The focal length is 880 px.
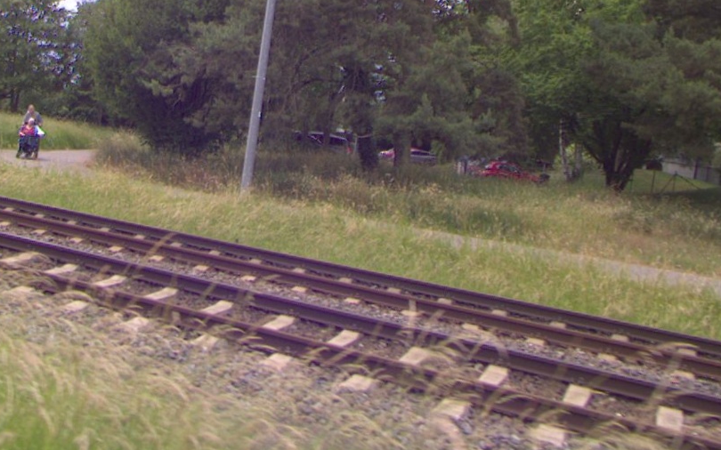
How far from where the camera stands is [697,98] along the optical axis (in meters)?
24.4

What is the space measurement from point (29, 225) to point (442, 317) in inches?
233

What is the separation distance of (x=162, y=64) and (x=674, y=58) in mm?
14002

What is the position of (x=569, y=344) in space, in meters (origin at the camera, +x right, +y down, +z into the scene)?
(2.03, 1.14, 9.59)

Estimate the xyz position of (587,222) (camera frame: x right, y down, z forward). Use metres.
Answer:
(5.13, -0.10, 21.99)

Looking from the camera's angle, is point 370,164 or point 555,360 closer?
point 555,360

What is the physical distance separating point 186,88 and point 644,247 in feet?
42.1

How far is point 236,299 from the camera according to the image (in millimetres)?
8841

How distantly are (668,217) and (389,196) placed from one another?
8.49 m

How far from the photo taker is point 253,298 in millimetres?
8796

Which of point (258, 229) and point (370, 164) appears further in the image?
point (370, 164)

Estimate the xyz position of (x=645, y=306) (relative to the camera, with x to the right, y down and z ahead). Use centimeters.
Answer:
(399, 108, 1382)

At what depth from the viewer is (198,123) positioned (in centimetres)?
2312

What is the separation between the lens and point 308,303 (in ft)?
28.9

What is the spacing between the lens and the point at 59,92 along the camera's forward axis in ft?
197

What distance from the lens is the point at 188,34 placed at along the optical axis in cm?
2456

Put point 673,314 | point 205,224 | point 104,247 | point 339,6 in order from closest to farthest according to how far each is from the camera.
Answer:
1. point 104,247
2. point 673,314
3. point 205,224
4. point 339,6

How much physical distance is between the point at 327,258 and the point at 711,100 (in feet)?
46.8

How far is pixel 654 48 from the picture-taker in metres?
27.8

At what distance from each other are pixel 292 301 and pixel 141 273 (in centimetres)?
178

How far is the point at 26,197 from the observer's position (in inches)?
667

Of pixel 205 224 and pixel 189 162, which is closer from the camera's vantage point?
pixel 205 224

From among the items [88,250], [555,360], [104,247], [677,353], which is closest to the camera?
[555,360]
